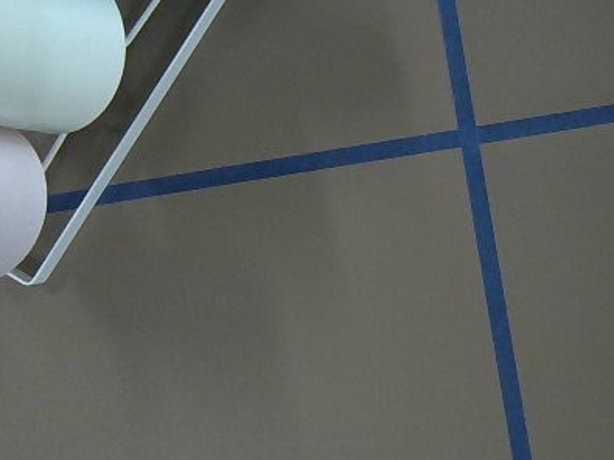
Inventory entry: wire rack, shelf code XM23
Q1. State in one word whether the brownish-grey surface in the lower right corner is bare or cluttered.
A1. Bare

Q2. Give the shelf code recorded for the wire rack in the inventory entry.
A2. XM23

Q3. Please verify whether the lens is less than 0.3 m from the cup rack near (174, 73).
A3. No

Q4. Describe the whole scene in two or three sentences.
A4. A flat brownish-grey surface fills most of the view, crossed by two strips of blue that meet toward the right. At the upper left, two pale rounded objects that look like cups, one greenish and one pinkish white, sit by a white wire frame.

